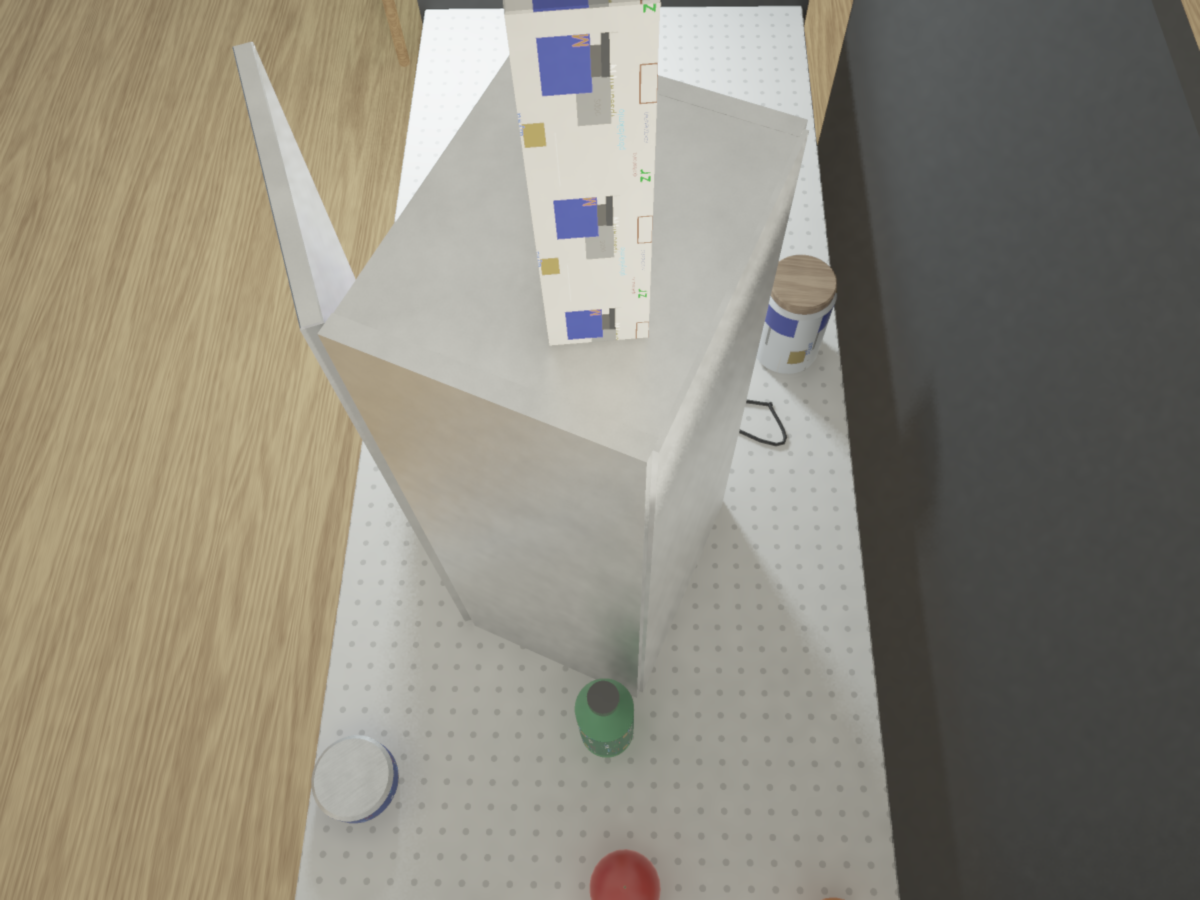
The point at (397, 48) has a depth from the camera of 234 centimeters.
The camera is separated from the jar at (797, 313) by 108 centimeters.
The z-distance from the camera to the point at (673, 177) is 57 centimeters.
